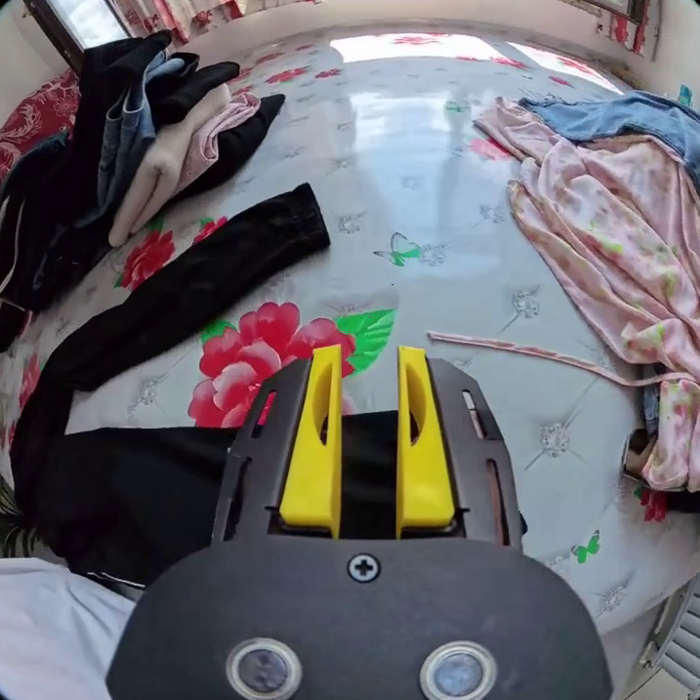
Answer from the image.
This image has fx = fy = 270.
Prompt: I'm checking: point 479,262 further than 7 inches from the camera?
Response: Yep

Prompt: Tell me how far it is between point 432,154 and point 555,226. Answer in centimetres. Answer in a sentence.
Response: The direct distance between point 432,154 and point 555,226 works out to 22.4 centimetres.

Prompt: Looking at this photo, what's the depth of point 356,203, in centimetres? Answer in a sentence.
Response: From where the picture was taken, point 356,203 is about 35.1 centimetres away.

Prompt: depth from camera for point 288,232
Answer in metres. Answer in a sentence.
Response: The camera sees point 288,232 at a depth of 0.335 metres.

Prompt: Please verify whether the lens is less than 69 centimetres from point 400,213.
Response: Yep

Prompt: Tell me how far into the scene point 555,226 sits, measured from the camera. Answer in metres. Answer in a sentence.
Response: Looking through the camera, point 555,226 is about 0.271 metres away.

